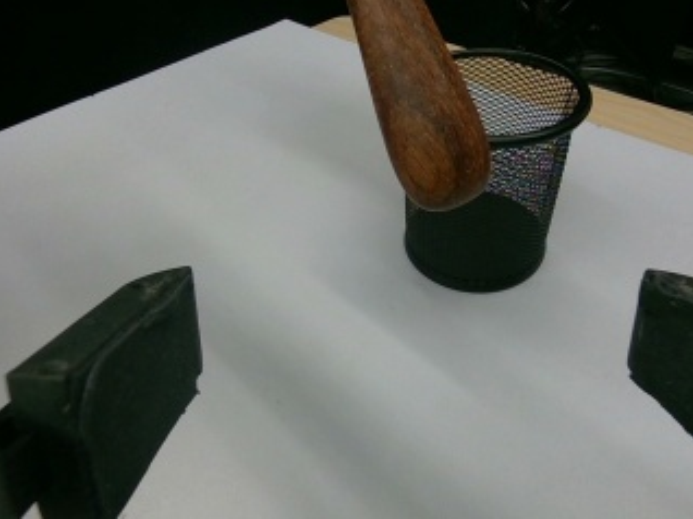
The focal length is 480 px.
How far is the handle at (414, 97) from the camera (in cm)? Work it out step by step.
Real span ≈ 2.7 cm
Edge pixels: (376, 110), (462, 81)
Apparent span = sqrt((462 - 376)^2 + (110 - 81)^2) = 91 px
Distance = focal length * real span / apparent span = 480 * 2.7 / 91 = 14.2 cm
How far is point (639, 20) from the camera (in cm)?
148.9
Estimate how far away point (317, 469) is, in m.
0.199
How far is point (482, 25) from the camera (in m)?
1.308
